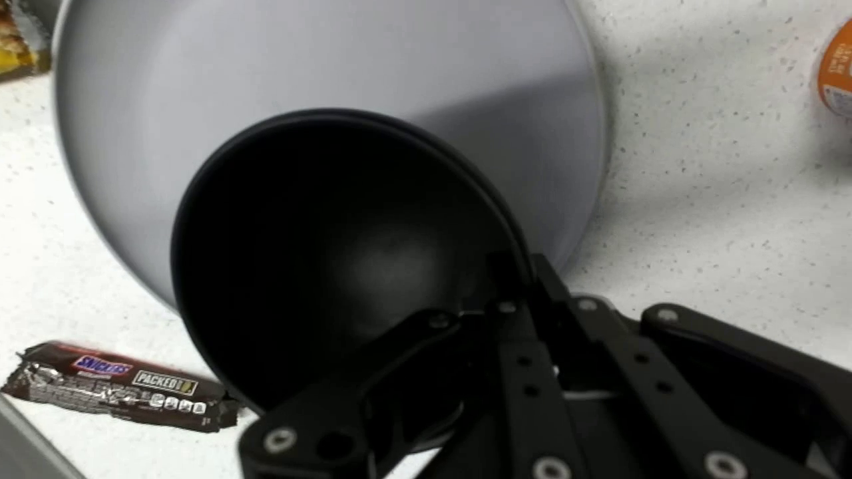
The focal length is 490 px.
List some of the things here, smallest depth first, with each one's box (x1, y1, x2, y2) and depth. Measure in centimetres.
1. yellow snack package: [0, 0, 51, 80], 20.7 cm
2. gray plate: [54, 0, 606, 305], 23.4 cm
3. brown snickers bar: [0, 341, 239, 432], 29.9 cm

